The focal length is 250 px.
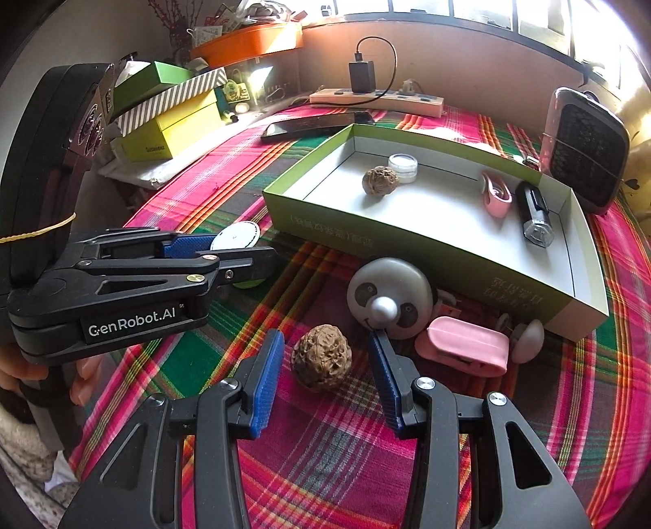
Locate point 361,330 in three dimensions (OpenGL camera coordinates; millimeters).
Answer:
(21, -31, -133)

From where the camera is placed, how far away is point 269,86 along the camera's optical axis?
1.527ft

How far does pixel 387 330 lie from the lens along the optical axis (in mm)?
118

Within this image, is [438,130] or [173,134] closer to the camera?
[438,130]

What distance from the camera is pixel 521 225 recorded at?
16.1 centimetres

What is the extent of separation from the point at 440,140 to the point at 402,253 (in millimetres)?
145

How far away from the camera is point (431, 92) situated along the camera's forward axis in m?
0.411

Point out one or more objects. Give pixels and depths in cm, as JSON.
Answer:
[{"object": "loose walnut", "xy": [322, 357], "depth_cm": 9.9}, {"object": "tin", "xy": [236, 237], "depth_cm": 14.6}]

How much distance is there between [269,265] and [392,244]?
7.2cm

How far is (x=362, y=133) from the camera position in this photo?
23.4 centimetres

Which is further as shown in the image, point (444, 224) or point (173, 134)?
point (173, 134)

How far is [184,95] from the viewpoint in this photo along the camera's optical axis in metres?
0.303

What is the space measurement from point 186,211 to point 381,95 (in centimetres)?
36.4

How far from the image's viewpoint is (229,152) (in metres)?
0.321

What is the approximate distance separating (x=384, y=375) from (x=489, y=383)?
0.069m

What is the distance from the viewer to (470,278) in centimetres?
11.9

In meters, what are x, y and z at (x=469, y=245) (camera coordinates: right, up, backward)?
(0.104, 0.019, -0.156)
